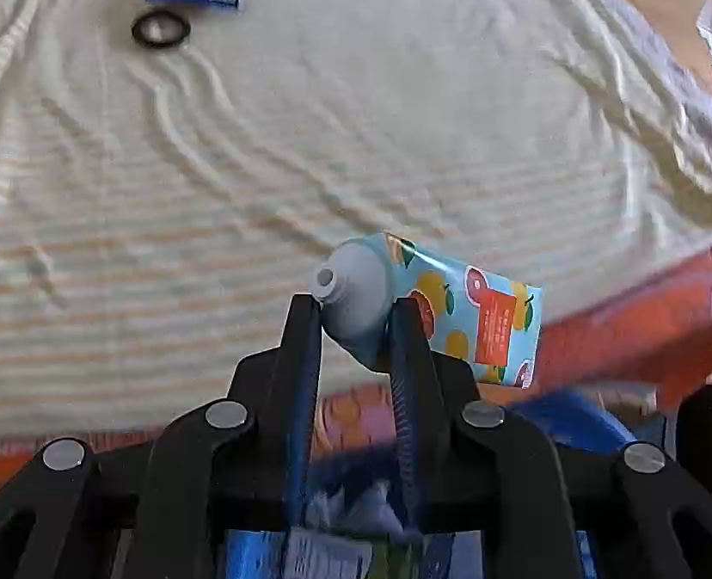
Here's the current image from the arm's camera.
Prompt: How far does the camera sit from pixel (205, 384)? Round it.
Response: 22 centimeters

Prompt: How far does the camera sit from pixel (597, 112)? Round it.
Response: 33 centimeters

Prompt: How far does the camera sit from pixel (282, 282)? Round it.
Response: 24 centimeters

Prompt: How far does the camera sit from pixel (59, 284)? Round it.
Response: 22 centimeters

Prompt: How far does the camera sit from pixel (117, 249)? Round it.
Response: 23 centimeters

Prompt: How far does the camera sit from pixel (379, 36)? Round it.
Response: 32 centimeters

